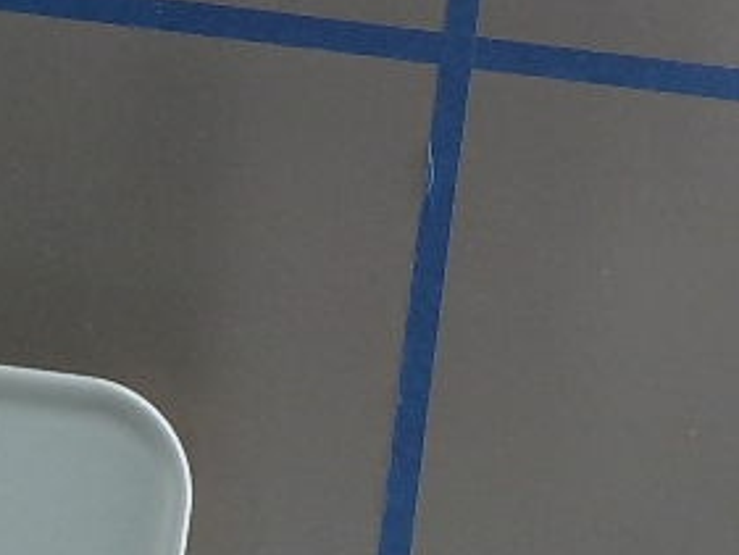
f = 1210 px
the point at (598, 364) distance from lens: 37.9 cm
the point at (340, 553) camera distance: 37.4 cm
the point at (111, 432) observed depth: 36.6 cm
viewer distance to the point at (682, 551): 38.0 cm
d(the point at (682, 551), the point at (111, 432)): 17.8 cm
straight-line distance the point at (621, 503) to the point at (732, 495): 3.4 cm
